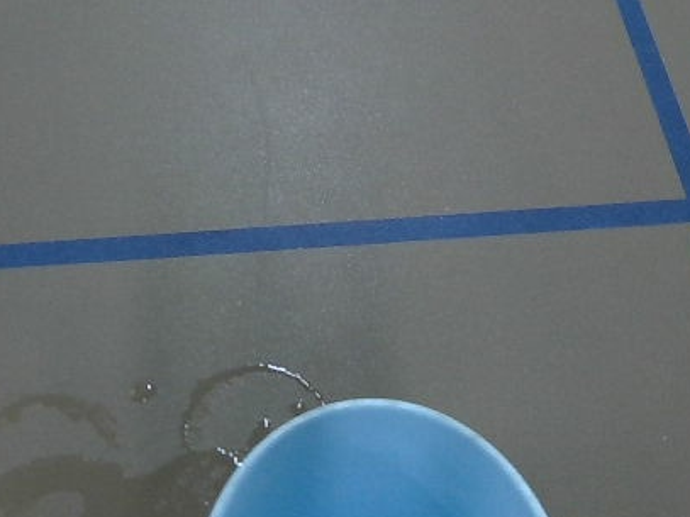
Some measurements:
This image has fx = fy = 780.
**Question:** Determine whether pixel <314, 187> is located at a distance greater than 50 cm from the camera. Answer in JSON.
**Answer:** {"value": false}

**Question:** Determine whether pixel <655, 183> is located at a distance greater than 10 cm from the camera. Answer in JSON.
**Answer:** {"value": true}

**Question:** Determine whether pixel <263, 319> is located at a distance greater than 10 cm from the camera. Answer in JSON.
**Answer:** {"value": true}

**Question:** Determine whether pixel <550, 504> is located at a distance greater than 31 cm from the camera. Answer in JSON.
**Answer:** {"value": false}

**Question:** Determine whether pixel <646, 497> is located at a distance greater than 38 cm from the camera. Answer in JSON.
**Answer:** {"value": false}

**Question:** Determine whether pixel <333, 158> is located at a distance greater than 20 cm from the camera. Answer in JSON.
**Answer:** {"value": true}

